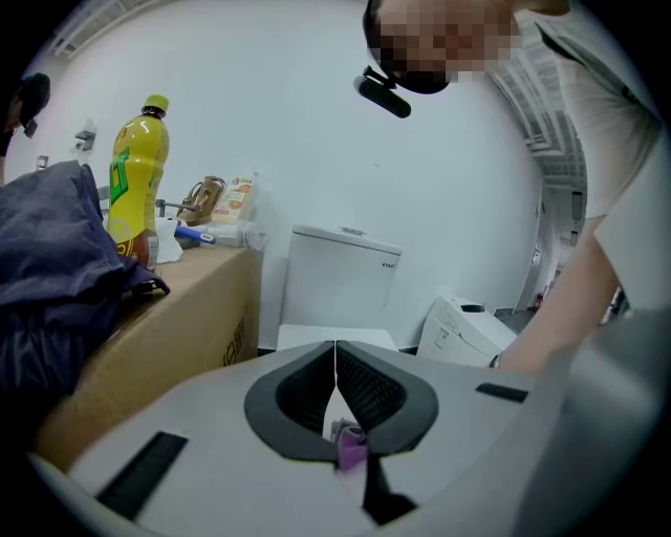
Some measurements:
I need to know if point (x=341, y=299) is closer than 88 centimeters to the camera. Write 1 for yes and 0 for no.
1
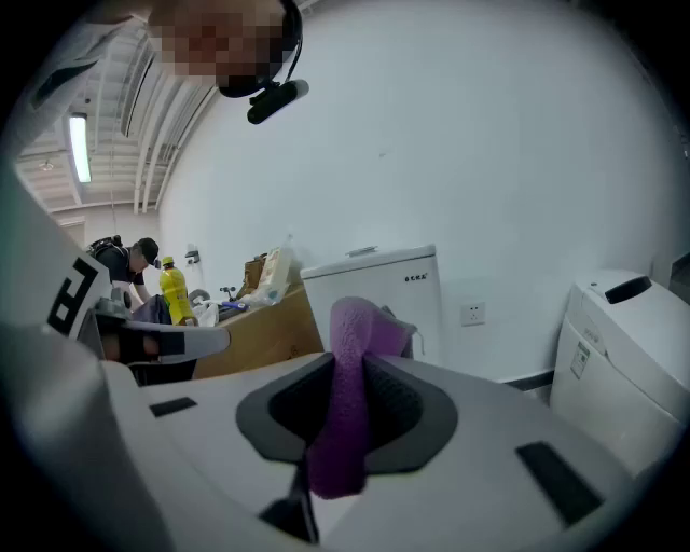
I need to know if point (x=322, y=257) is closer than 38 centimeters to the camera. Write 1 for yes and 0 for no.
0
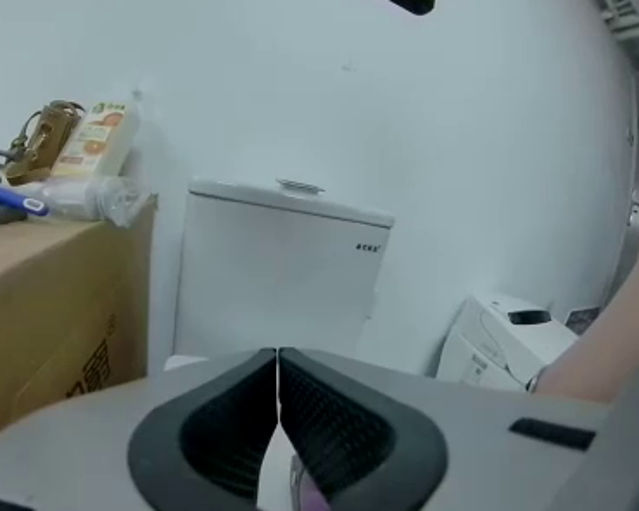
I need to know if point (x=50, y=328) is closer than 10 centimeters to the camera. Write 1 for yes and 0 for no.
0
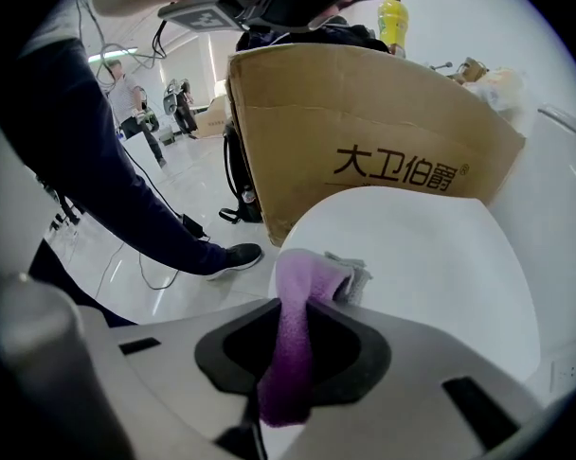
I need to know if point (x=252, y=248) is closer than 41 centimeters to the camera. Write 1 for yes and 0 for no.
0
